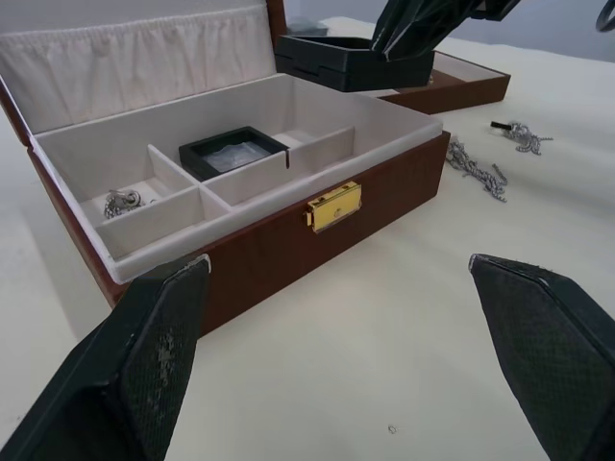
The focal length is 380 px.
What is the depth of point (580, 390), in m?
0.06
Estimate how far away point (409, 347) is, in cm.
18.0
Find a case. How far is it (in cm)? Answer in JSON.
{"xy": [110, 86], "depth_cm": 28.2}
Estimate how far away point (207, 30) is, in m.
0.32
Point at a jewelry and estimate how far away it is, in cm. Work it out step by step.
Location: (120, 202)
Edges: (104, 204), (142, 203)
Size in pixels = sqrt((142 - 104)^2 + (204 - 203)^2) = 38 px
Real size ≈ 2.6 cm
Depth = focal length * real size / size in pixels = 380 * 2.6 / 38 = 26.0 cm
